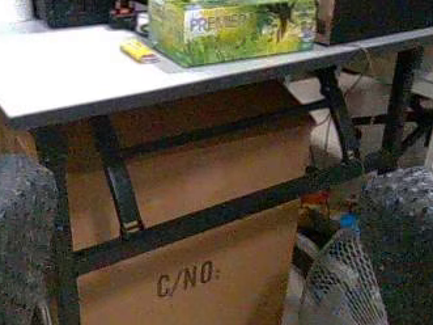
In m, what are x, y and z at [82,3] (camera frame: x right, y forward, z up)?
(-0.210, 0.794, 0.248)

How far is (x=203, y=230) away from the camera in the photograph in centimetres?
76.9

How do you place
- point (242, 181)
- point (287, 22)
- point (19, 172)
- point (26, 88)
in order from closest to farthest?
1. point (19, 172)
2. point (26, 88)
3. point (287, 22)
4. point (242, 181)

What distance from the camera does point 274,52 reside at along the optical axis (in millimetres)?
685

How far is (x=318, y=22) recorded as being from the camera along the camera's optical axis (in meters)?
0.732

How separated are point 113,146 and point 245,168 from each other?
1.035 ft

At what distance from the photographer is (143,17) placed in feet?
2.738

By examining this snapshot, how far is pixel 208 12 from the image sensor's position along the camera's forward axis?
0.617m

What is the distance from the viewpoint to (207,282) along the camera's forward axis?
3.418 ft

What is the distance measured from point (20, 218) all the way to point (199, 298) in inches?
39.48

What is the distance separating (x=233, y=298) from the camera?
111.1 centimetres

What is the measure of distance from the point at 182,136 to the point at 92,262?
21.9 cm

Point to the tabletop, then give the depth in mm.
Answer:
(80, 67), 631 mm

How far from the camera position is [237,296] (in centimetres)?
111.5

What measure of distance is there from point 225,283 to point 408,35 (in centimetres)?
57.5

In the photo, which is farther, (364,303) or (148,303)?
(148,303)

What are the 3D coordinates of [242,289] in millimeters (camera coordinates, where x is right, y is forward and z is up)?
(51, 1113, -260)
